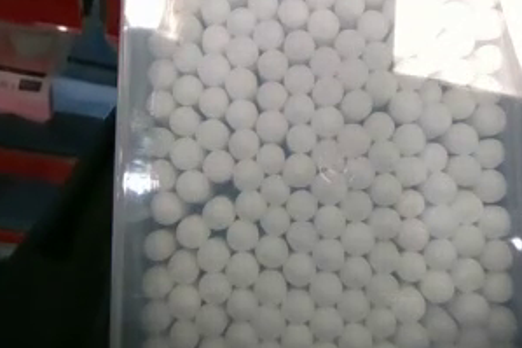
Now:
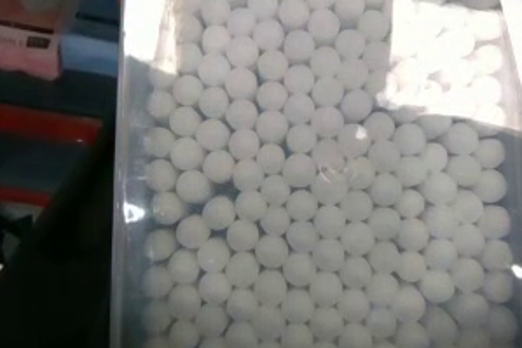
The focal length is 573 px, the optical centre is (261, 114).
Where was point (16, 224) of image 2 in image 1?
[3, 265]
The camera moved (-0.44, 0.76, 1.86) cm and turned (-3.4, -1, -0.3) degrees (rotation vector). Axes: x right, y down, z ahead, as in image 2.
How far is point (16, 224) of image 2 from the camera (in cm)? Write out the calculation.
Same point in image 1: (3, 265)
Lens distortion: small
Corrected for the turn = (3, 265) rotated by (3.4, 1, 0.3) degrees = (18, 227)
Parallax in y = 227 − 224 = 3 px, too small to triangulate
Estimated depth ≈ 109.4 cm
